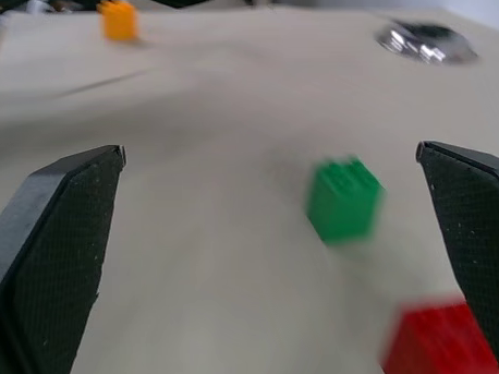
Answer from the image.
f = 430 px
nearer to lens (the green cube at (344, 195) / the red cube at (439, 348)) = The red cube
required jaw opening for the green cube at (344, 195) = 4.2 cm
